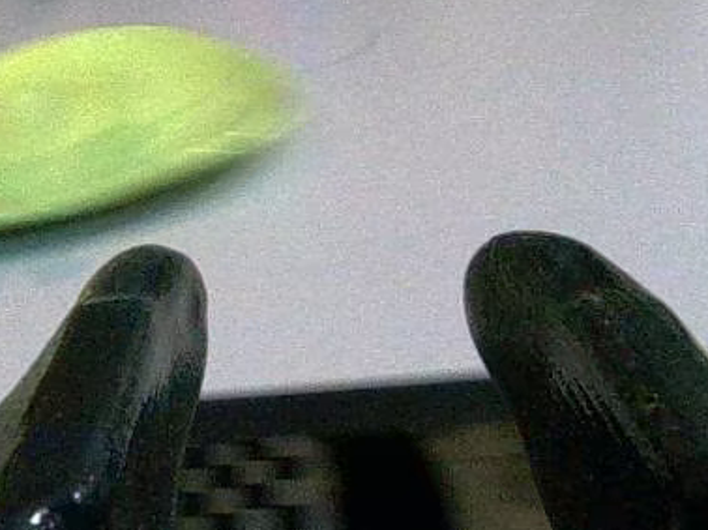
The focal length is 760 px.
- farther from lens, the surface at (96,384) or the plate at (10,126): The plate at (10,126).
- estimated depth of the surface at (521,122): 30 cm.
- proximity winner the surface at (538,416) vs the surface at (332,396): The surface at (538,416).
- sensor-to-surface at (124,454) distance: 6 cm.
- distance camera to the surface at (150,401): 7 cm.
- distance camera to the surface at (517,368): 9 cm.
